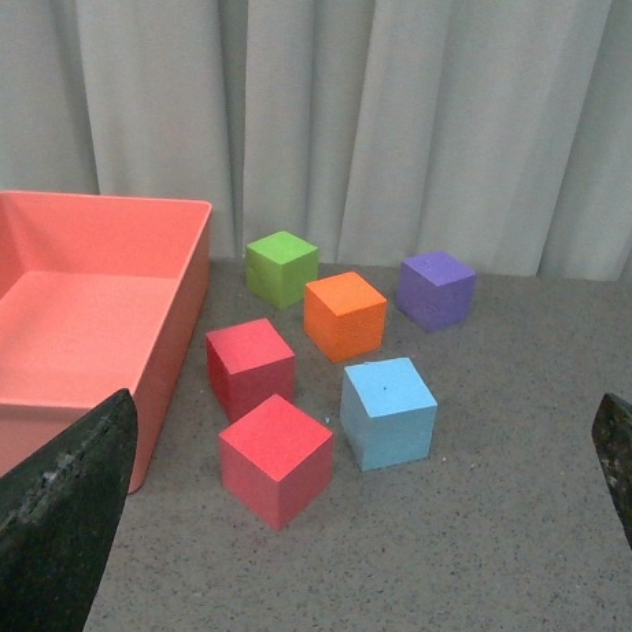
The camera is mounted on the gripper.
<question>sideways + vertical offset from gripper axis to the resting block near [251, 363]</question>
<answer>left by 5.8 cm, down by 19.6 cm</answer>
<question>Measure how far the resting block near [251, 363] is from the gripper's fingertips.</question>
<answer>approximately 35.5 cm</answer>
